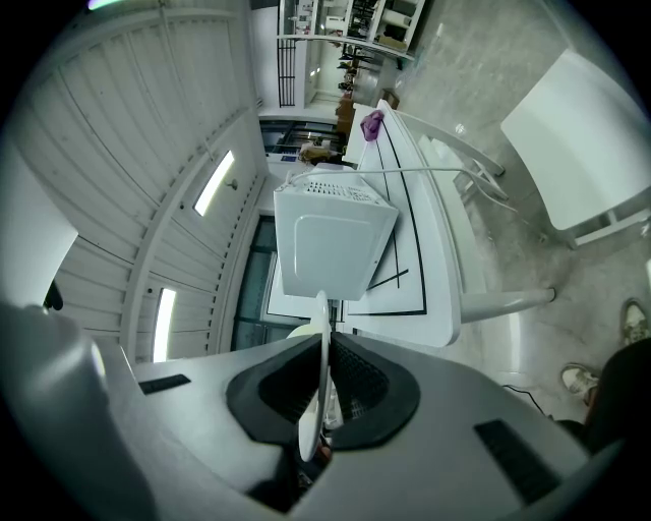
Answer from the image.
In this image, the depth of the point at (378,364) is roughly 0.063 m.
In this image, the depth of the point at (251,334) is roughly 3.019 m.
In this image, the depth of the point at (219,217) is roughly 2.576 m.
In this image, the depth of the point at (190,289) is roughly 1.986 m.
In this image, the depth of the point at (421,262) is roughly 0.231 m.
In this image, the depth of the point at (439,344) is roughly 0.162 m.
